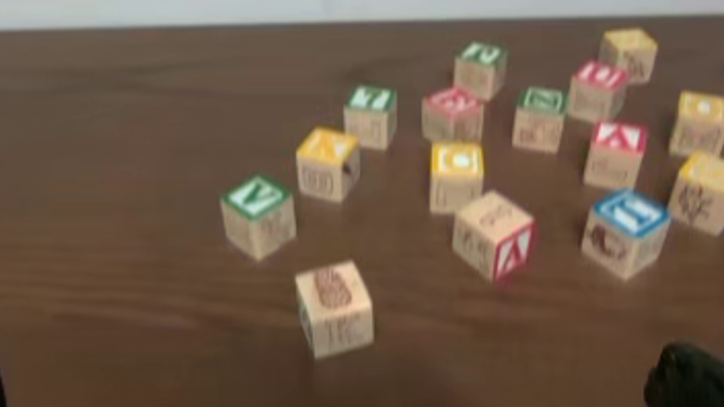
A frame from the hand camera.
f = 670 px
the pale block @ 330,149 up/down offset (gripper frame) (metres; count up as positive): -0.108
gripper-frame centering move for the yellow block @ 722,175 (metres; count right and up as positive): 0.222, -0.103
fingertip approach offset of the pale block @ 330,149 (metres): 0.294
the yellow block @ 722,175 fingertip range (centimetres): 35.1
